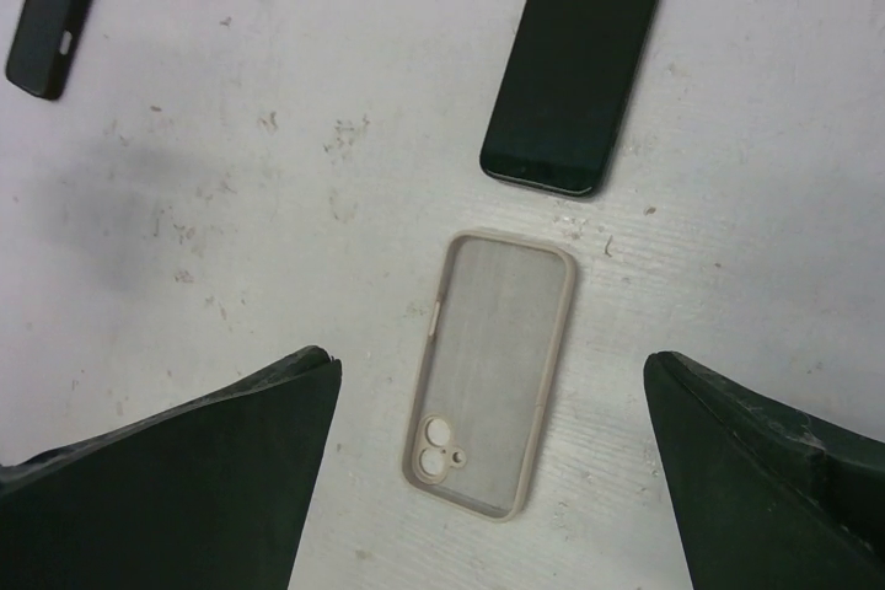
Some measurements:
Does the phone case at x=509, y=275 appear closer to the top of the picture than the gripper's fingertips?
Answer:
Yes.
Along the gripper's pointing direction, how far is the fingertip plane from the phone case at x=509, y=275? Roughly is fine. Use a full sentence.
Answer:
In the gripper's forward direction, the gap from the tips to the phone case at x=509, y=275 measures 12 cm.
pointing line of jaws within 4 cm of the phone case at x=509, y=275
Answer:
No.
